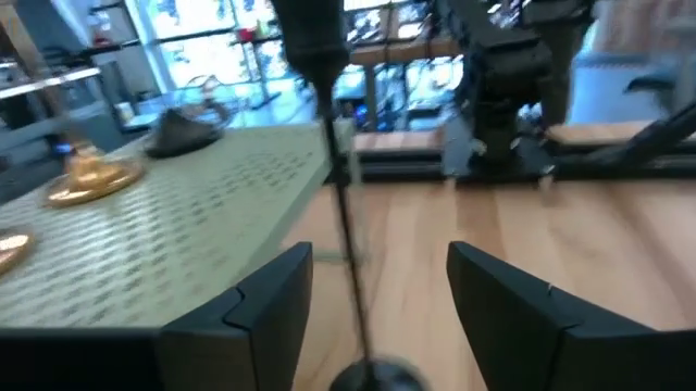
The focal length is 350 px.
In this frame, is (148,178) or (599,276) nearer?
(148,178)

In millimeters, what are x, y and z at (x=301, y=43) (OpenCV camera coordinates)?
(-16, -51, 116)

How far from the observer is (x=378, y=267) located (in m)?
0.346

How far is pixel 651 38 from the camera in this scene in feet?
11.113

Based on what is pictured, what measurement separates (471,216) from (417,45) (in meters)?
1.289

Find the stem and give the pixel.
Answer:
(346, 232)

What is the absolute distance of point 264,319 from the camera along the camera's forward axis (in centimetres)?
6.6

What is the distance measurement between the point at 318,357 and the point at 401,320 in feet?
0.238

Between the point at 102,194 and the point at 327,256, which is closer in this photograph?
the point at 102,194

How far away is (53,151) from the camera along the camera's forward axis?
275.3 centimetres

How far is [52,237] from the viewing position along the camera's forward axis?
0.622 ft

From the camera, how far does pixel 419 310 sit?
292 millimetres

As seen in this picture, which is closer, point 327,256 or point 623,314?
point 623,314

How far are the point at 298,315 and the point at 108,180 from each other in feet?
0.710

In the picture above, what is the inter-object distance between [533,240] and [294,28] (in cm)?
32.2

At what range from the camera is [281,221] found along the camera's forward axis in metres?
0.174

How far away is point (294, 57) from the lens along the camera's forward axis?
0.383 feet

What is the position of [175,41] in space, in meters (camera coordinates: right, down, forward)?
(-1.972, -1.776, 3.937)
